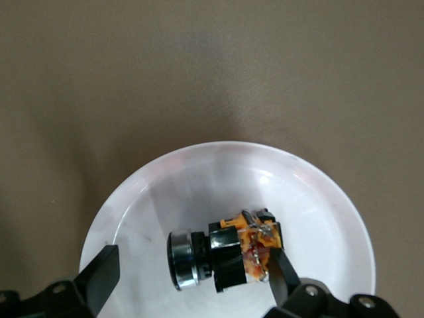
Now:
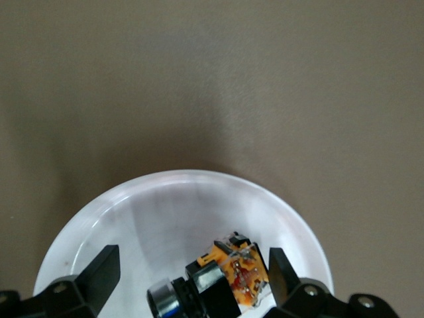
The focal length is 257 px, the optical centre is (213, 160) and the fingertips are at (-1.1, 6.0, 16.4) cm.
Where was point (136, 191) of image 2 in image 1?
[159, 172]
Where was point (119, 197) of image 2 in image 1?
[144, 179]
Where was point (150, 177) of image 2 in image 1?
[170, 156]
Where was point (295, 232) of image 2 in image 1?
[331, 201]
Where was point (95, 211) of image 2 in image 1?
[123, 194]
